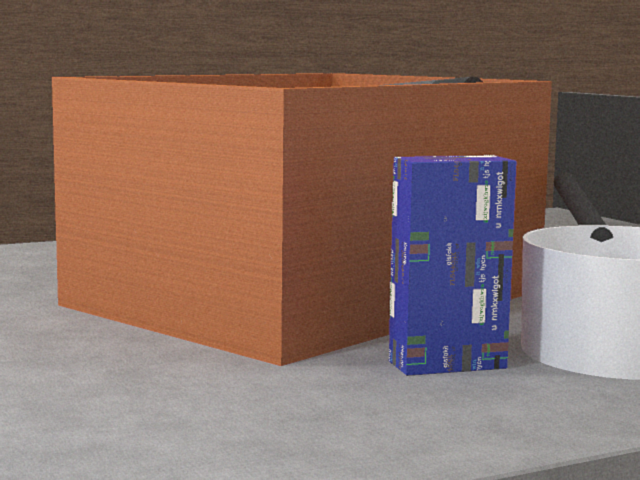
**Depth reading at the spot at (207, 186)?
A. 1.692 m
B. 0.284 m
C. 0.515 m
D. 0.934 m**
D

**The spot at (516, 314) or the spot at (212, 258), which one's closer?
A. the spot at (212, 258)
B. the spot at (516, 314)**
A

**Estimate the distance that separates the spot at (212, 258) and the spot at (516, 314).
A. 1.396 m
B. 0.855 m
C. 0.321 m
D. 0.524 m**
C

**How far from the camera would you say the spot at (169, 70) is?
A. 2.425 m
B. 3.955 m
C. 6.452 m**
B

**The box at (451, 263) — depth?
A. 1.845 m
B. 0.873 m**
B

**Seen from the camera, which is farther off, the spot at (220, 134) or the spot at (527, 168)?
A. the spot at (527, 168)
B. the spot at (220, 134)**
A

